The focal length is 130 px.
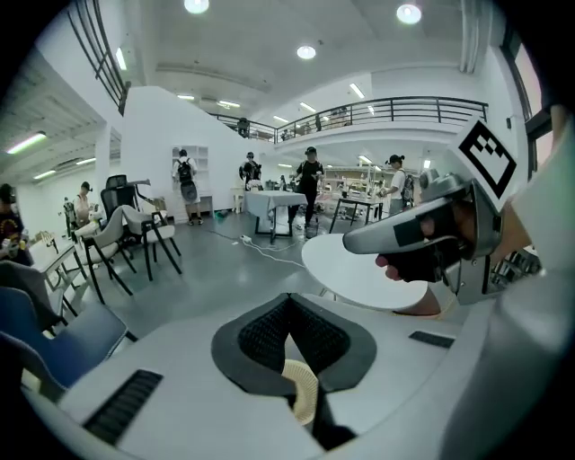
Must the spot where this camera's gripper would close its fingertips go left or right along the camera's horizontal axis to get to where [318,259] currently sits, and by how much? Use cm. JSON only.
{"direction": "right", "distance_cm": 12.2}

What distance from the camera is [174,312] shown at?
87.0 centimetres

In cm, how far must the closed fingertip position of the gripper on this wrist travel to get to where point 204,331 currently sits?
118.2

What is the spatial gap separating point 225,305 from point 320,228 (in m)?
2.616

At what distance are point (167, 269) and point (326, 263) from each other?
1.933m

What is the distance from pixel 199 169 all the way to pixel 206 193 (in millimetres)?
788

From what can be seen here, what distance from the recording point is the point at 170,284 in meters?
1.165

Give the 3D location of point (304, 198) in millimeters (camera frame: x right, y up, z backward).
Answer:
(313, 463, -2314)

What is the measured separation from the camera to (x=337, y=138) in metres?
4.249

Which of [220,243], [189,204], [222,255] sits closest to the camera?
[222,255]

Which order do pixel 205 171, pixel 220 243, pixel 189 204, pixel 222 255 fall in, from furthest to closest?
pixel 205 171, pixel 189 204, pixel 220 243, pixel 222 255

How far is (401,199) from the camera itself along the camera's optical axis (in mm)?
2026

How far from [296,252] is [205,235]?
179.8 cm

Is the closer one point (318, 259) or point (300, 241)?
point (318, 259)

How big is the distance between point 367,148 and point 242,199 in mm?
5022

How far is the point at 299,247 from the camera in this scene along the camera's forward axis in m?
2.194

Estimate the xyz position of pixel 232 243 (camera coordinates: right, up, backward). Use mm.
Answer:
(-905, -322, -2199)

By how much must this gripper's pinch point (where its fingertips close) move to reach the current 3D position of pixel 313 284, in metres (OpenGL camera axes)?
(0.281, -0.583, -1.261)

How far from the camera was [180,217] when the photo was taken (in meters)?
3.110

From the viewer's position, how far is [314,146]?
16.887 feet

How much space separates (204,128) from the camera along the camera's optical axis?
3.190m

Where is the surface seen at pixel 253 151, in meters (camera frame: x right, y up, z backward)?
(-1.210, 2.772, -4.714)

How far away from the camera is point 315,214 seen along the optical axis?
4740mm

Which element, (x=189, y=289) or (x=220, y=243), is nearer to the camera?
(x=189, y=289)

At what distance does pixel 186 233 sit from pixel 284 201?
2.197 metres

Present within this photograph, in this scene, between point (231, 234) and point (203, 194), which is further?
point (203, 194)

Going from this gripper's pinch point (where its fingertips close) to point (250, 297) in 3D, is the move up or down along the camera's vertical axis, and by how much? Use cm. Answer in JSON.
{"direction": "down", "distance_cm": 63.2}
